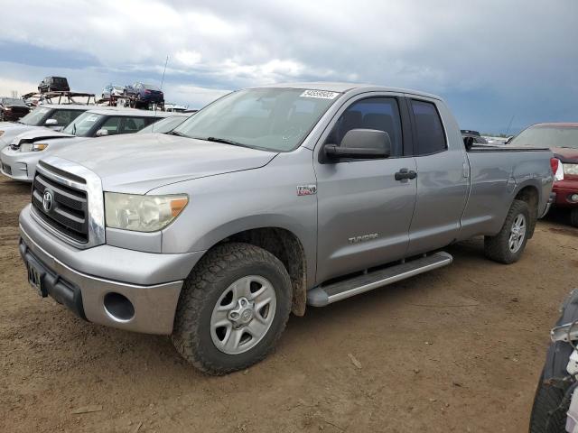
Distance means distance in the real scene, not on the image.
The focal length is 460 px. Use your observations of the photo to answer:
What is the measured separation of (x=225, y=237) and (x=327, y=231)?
2.62 feet

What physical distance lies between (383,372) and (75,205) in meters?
2.10

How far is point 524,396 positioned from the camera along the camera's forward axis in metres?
2.79

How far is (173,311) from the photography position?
7.95 feet

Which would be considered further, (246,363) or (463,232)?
(463,232)

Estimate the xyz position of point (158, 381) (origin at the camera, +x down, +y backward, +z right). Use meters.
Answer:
(0.97, -2.72, -0.77)

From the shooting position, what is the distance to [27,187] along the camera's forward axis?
8.75 m

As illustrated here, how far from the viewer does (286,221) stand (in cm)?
282

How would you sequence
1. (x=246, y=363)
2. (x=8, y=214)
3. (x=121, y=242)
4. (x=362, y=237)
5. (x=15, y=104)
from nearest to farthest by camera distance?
(x=121, y=242)
(x=246, y=363)
(x=362, y=237)
(x=8, y=214)
(x=15, y=104)

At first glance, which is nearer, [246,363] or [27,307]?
[246,363]

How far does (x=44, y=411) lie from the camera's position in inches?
93.8

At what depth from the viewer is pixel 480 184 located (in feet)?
14.8

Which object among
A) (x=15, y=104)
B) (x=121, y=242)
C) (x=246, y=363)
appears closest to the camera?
(x=121, y=242)

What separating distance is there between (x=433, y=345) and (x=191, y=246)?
77.6 inches

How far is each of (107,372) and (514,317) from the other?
325cm

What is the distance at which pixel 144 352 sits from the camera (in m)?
3.01

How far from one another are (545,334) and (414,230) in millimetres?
1308

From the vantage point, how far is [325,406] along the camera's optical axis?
257 centimetres

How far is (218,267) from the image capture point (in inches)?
99.9

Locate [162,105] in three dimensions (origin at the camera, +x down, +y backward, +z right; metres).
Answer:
(-4.37, -18.19, -4.97)

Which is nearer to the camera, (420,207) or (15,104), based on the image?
(420,207)

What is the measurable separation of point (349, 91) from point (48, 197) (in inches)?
85.4

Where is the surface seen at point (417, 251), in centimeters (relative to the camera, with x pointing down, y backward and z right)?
(30, -400, 111)
